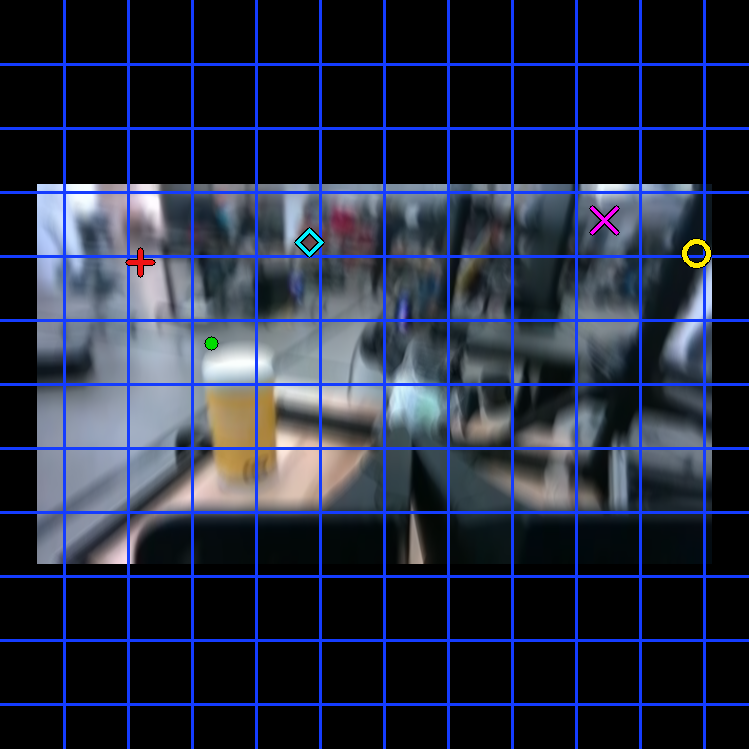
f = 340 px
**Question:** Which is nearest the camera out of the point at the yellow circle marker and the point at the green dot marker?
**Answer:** The point at the yellow circle marker, I think.

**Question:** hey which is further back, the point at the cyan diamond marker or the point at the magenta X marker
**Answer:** The point at the cyan diamond marker is the more distant one.

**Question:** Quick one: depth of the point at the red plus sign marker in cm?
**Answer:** I'd say 460 centimeters.

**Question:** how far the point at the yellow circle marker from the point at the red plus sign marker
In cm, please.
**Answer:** 569 centimeters or so.

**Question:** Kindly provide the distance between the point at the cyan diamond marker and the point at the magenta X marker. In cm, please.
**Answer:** That's roughly 420 centimeters.

